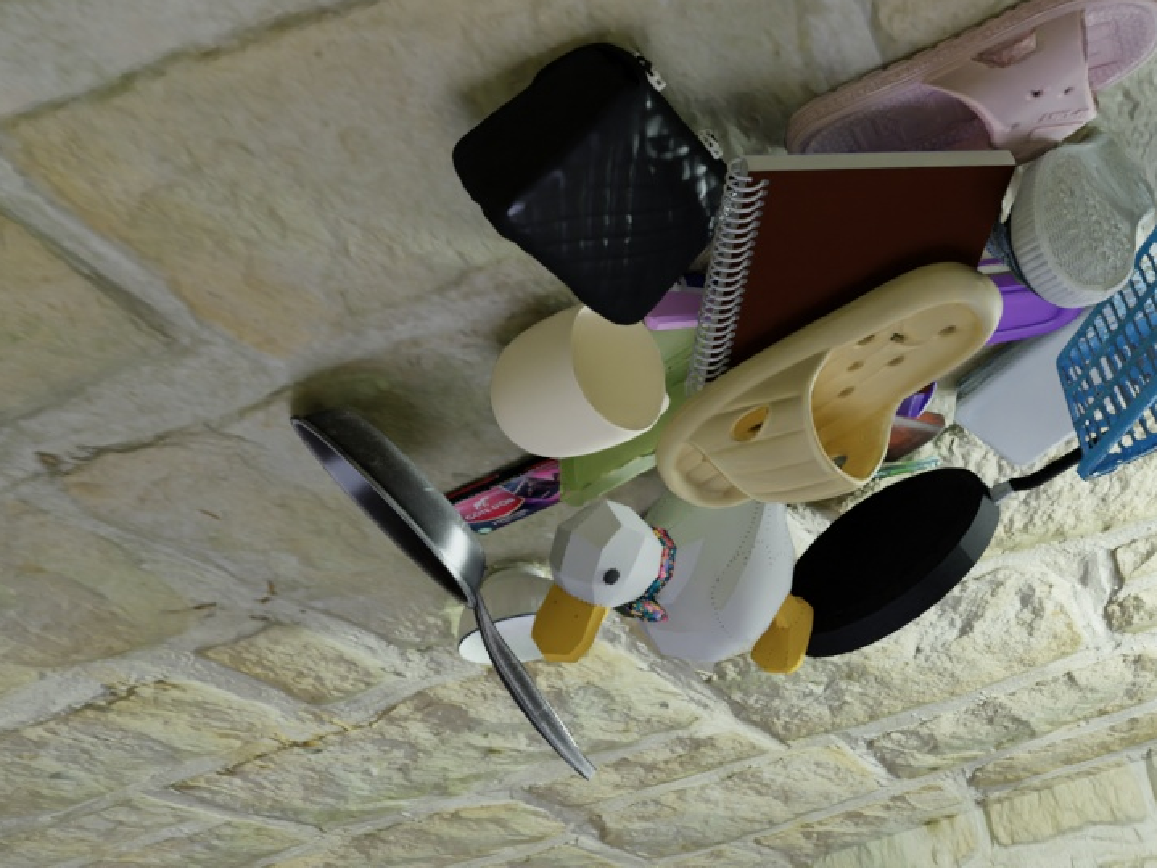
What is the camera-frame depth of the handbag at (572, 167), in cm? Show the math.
Edges: (520, 91), (680, 277)
Real size parallel to the image plane ≈ 14.2 cm
Size in the image = √((680 - 520)² + (277 - 91)²) = 245 px
Focal length ≈ 1480 px
Distance from the camera = focal length × real size / size in the image = 1480 × 14.2 / 245 = 85.8 cm
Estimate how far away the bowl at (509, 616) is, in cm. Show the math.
Edges: (524, 561), (524, 663)
Real size parallel to the image plane ≈ 9.6 cm
Size in the image = 663 - 561 = 102 px
Distance from the camera = focal length × real size / size in the image = 1480 × 9.6 / 102 = 139.3 cm
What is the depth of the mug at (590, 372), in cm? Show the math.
Edges: (490, 384), (665, 384)
Real size parallel to the image plane ≈ 12.3 cm
Size in the image = 665 - 490 = 175 px
Distance from the camera = focal length × real size / size in the image = 1480 × 12.3 / 175 = 104.0 cm
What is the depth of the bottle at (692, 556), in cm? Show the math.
Edges: (613, 601), (783, 601)
Real size parallel to the image plane ≈ 15.3 cm
Size in the image = 783 - 613 = 170 px
Distance from the camera = focal length × real size / size in the image = 1480 × 15.3 / 170 = 133.2 cm
